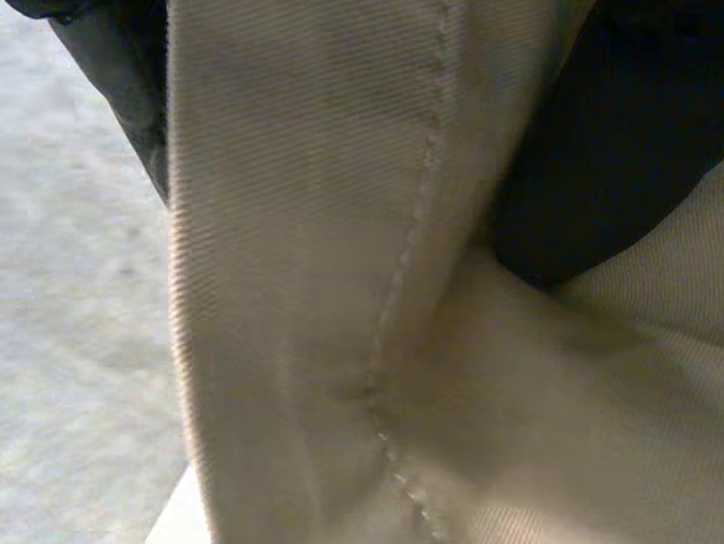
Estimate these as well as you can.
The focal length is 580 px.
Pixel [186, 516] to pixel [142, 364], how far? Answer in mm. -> ~157 mm
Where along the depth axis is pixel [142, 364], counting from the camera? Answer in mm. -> Maybe 579 mm.
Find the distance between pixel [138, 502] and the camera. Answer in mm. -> The depth is 556 mm.
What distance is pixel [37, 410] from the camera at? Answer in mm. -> The depth is 529 mm.
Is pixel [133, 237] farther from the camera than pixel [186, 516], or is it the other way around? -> It's pixel [133, 237].
